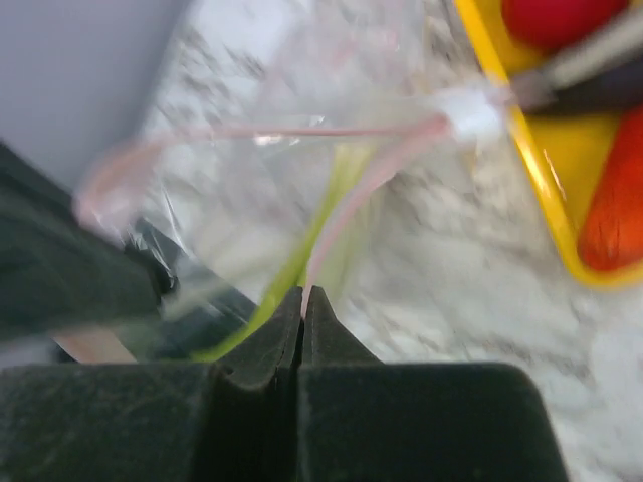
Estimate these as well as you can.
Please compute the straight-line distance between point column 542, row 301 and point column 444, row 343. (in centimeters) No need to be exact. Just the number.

8

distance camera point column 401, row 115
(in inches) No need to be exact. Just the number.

14

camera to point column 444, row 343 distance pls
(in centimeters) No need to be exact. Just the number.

33

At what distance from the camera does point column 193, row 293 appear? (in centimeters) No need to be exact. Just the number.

46

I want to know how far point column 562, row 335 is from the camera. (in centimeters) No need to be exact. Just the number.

29

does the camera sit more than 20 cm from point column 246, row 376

No.

